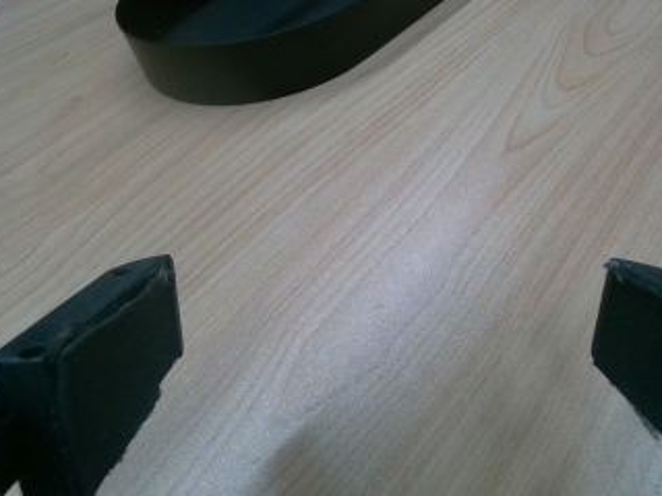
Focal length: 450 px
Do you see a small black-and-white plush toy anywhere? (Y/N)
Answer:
N
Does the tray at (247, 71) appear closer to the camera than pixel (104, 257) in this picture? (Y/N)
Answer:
N
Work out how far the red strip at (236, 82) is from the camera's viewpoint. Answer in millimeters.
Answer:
I don't see any red strip in this image.
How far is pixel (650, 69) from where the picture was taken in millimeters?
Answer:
186 millimeters
